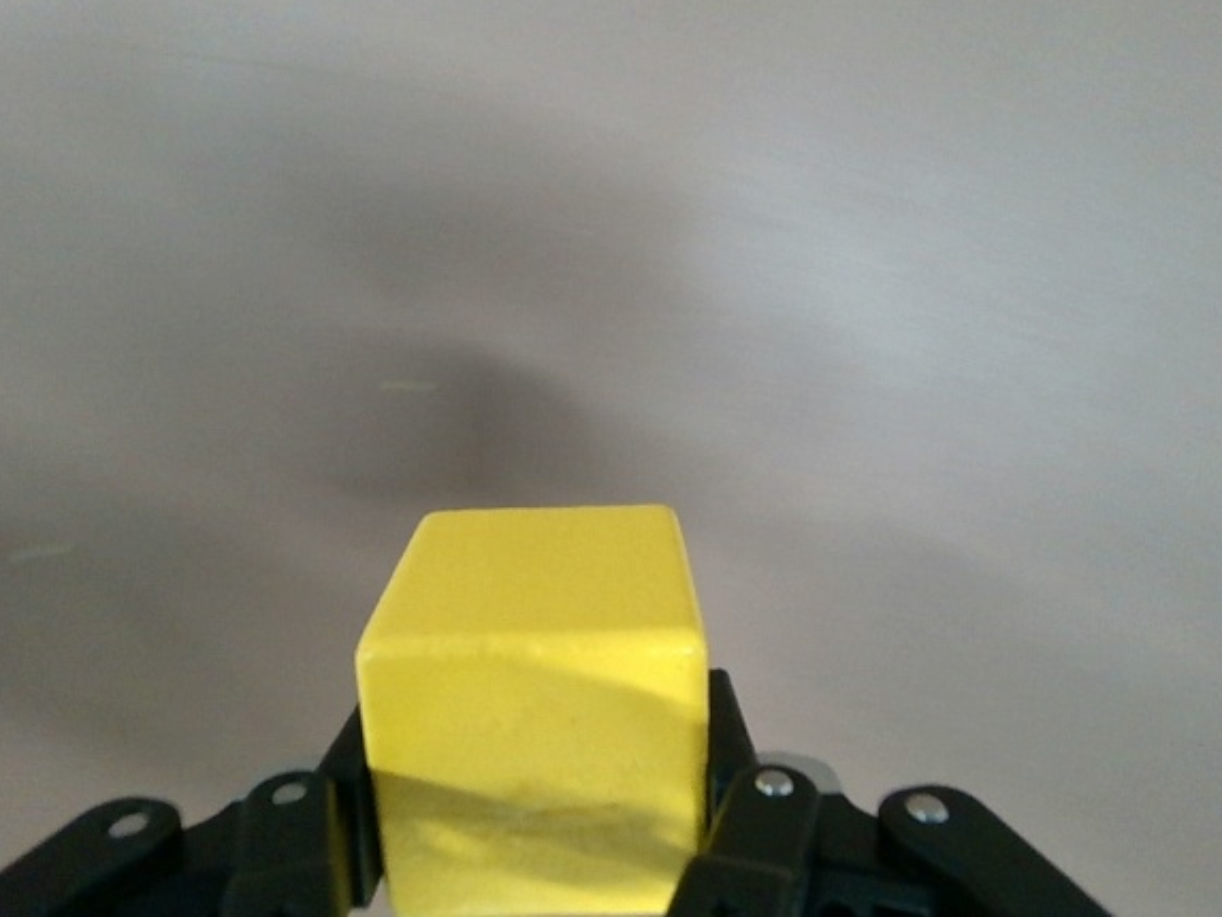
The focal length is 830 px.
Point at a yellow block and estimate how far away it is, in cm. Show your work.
Location: (532, 651)
Endpoints: (364, 716), (707, 707)
Size in the image = √((707 - 364)² + (716 - 707)²) = 343 px
Real size ≈ 4.8 cm
Distance from the camera = focal length × real size / size in the image = 830 × 4.8 / 343 = 11.6 cm
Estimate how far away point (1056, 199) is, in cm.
25.1
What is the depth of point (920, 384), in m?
0.264
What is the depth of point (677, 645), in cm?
11.4
